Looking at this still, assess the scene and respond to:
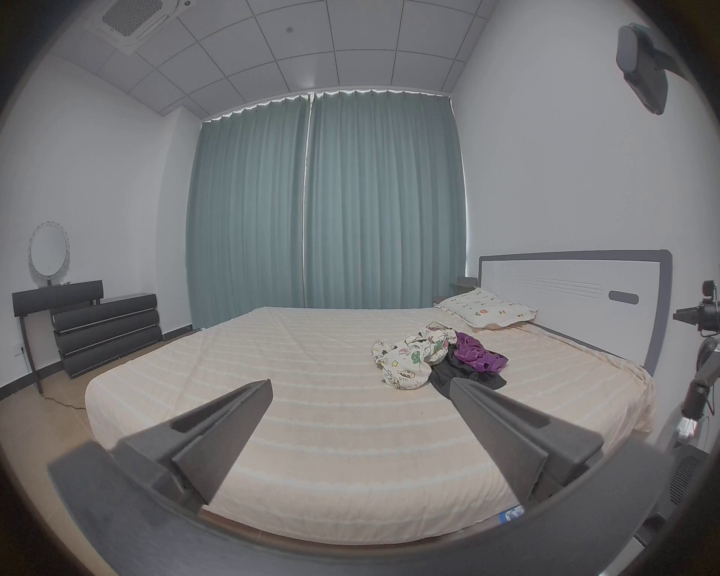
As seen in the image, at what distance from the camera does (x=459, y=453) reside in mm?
284

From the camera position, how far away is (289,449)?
309 mm

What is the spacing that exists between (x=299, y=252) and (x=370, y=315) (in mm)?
1027

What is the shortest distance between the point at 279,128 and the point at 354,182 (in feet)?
3.88

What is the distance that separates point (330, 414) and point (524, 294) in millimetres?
1314

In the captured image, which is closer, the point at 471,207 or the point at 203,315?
the point at 471,207

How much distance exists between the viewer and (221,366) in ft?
1.96

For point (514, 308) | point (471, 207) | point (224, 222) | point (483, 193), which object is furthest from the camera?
point (224, 222)

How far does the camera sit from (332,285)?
1981mm

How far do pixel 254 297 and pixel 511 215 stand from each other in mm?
2525

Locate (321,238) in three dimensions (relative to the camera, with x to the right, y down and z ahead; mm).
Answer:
(-374, -496, 1927)

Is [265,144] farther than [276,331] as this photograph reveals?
Yes

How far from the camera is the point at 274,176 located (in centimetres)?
185.5

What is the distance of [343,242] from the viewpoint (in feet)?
6.32

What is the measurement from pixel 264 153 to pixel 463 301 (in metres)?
2.53

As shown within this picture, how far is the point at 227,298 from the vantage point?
2045 mm

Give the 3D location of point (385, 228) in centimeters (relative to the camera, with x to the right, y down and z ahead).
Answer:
(26.6, -59.2, 189.9)

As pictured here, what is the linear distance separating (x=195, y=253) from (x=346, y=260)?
1926mm

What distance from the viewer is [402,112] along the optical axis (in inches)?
68.13

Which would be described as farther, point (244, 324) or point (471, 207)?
point (471, 207)

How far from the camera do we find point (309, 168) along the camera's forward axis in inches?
72.20

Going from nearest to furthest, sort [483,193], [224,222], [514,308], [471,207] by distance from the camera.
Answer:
1. [514,308]
2. [483,193]
3. [471,207]
4. [224,222]

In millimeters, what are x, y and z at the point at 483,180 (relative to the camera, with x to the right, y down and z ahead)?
(1127, -967, 1445)
